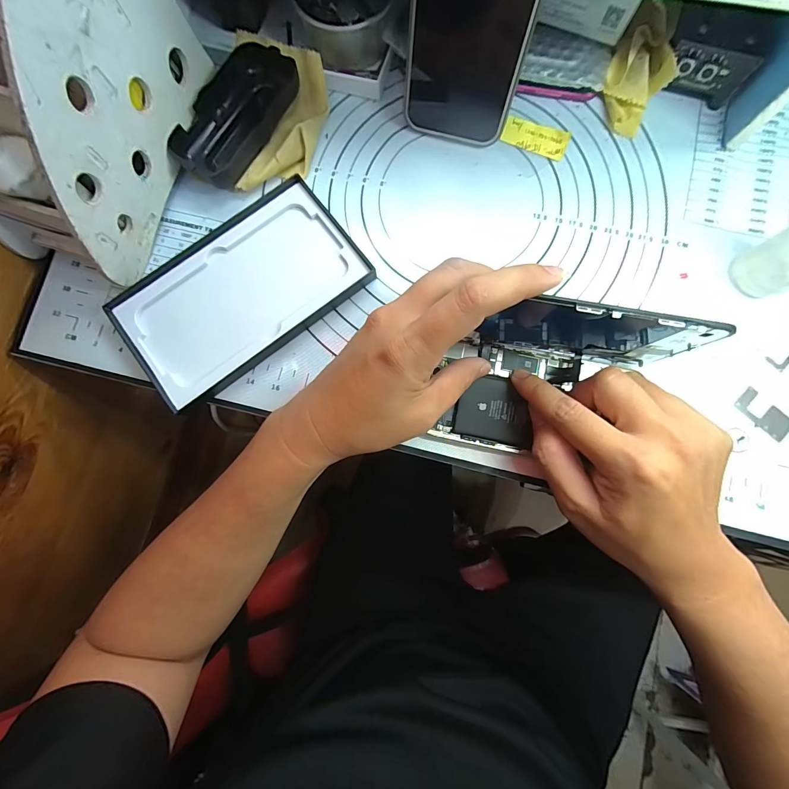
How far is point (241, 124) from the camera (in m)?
0.256
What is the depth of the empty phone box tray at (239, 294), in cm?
25.7
